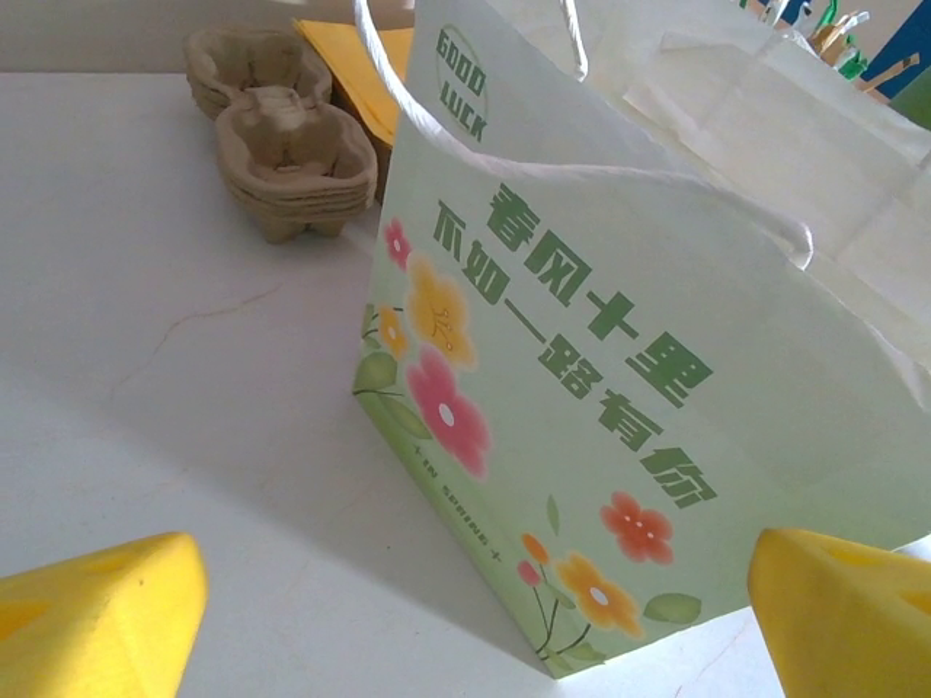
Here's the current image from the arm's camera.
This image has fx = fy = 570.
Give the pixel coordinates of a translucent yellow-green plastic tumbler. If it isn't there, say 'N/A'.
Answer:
N/A
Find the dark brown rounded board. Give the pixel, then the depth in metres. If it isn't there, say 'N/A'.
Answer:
N/A
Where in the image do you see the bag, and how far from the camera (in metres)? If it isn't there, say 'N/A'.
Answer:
(611, 365), 0.17m
